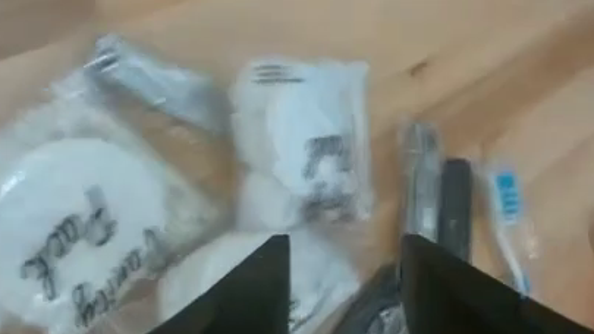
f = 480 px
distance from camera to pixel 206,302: 7 centimetres
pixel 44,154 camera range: 16 centimetres
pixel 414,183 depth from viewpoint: 27 centimetres
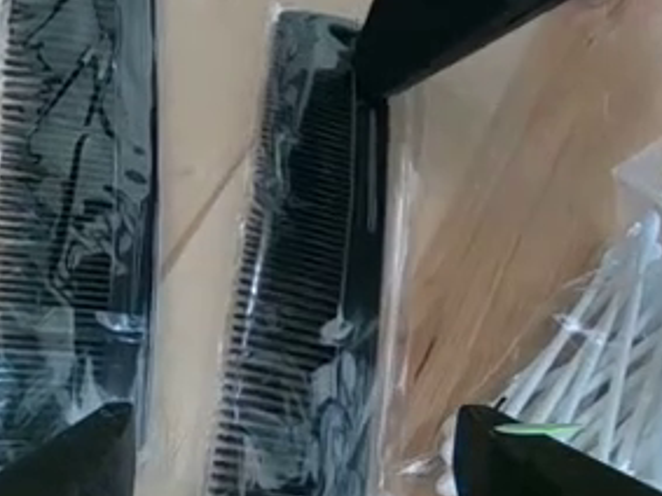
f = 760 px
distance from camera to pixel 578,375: 16 centimetres
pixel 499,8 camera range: 15 centimetres
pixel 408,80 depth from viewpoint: 17 centimetres
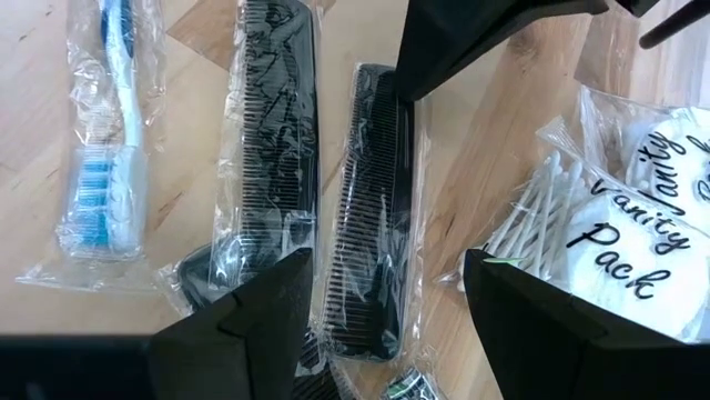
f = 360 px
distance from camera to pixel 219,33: 16 centimetres
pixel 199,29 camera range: 15 centimetres
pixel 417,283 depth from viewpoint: 15 centimetres
